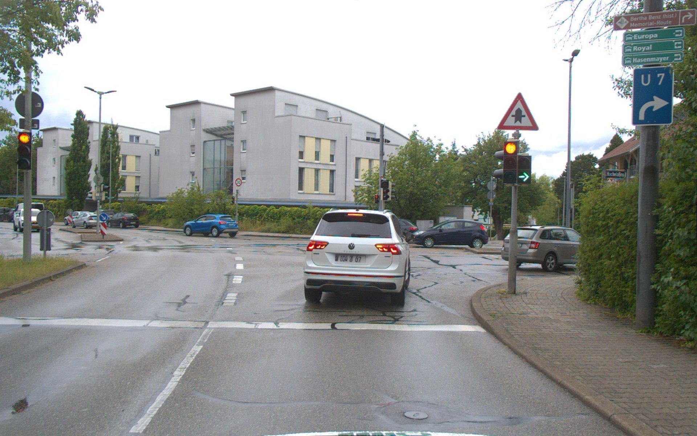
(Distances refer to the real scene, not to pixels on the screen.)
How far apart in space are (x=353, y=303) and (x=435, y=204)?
29690 millimetres

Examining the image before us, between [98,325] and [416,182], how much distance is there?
31.8 metres

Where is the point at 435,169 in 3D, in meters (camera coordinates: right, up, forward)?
(5.42, 2.89, 39.22)

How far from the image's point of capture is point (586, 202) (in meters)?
11.9

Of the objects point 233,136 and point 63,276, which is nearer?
point 63,276

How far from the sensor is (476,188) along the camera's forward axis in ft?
210

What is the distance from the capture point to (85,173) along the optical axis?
73.9 metres

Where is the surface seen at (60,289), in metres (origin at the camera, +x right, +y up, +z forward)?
(-5.52, -1.34, 11.02)

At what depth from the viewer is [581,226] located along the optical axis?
38.2ft

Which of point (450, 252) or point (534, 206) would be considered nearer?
point (450, 252)

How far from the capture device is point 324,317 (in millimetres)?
9155

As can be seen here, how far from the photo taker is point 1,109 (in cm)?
1044

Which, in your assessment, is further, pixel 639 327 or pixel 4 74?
pixel 4 74

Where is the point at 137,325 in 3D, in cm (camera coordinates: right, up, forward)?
(-294, -143, 794)

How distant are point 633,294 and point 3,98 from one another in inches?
416

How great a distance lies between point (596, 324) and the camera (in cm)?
843

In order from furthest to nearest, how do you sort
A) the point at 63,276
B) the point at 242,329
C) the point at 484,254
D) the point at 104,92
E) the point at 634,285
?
the point at 104,92, the point at 484,254, the point at 63,276, the point at 634,285, the point at 242,329

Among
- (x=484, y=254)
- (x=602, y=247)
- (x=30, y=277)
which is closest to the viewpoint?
(x=602, y=247)

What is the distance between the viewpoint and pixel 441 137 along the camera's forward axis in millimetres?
41549

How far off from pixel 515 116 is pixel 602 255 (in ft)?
11.1

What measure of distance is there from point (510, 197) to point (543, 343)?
5560cm

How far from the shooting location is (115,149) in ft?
223

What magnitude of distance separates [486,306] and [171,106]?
6286 cm
